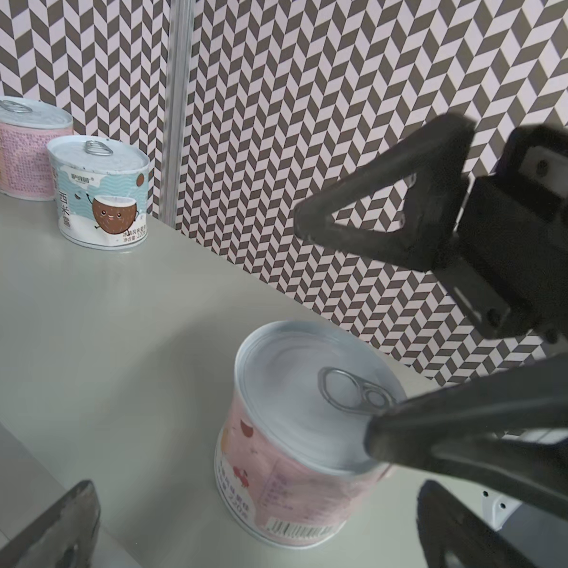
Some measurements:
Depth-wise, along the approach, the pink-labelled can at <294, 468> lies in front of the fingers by 1 centimeter.
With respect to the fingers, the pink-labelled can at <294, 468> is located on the right.
